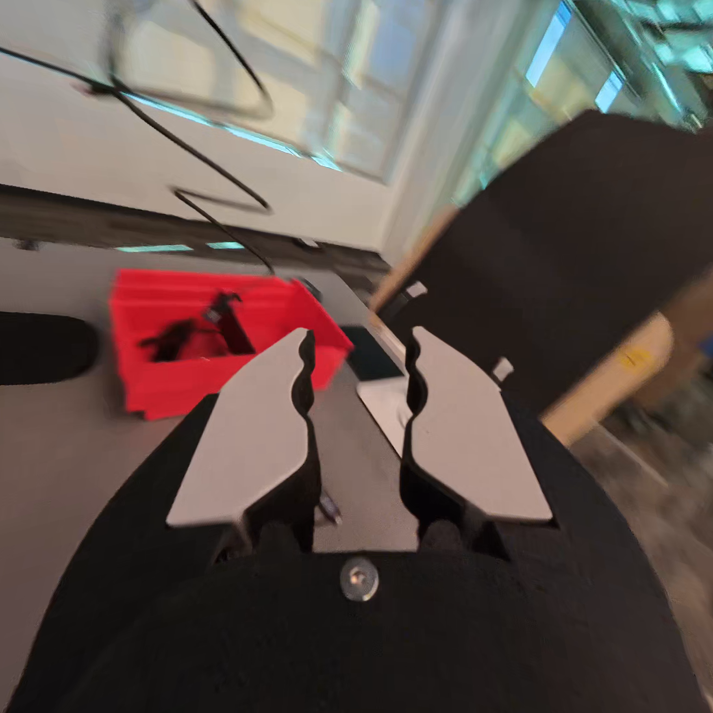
The distance between the camera and the red bin at <176, 386> comes out to 0.39 metres.
The real-world distance between the red bin at <176, 386> and the spot at <169, 279> is approximately 0.21 metres.
The camera is separated from the spot at <555, 21> by 3.19 metres.
